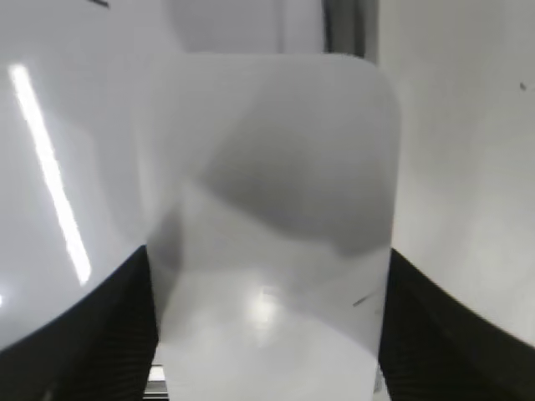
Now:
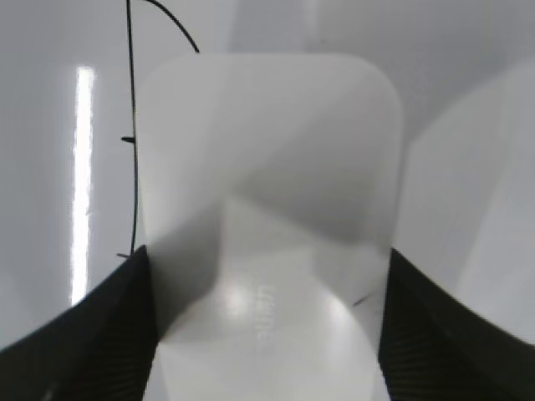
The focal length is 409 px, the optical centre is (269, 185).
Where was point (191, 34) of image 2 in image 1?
out of view
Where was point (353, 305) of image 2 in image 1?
moved
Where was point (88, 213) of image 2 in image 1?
out of view
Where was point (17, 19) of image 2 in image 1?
out of view
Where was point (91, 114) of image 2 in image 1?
out of view
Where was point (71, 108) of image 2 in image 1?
out of view
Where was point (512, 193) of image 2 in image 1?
out of view
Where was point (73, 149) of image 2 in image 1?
out of view
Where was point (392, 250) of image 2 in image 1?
on the gripper
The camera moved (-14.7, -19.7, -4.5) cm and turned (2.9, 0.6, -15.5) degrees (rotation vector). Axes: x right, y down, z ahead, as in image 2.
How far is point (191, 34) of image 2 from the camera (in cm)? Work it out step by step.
In image 1: out of view, so can't triangulate
Estimated depth: about 16.3 cm
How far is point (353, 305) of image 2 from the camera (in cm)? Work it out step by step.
In image 1: it moved, so can't triangulate
Estimated depth: about 10.6 cm
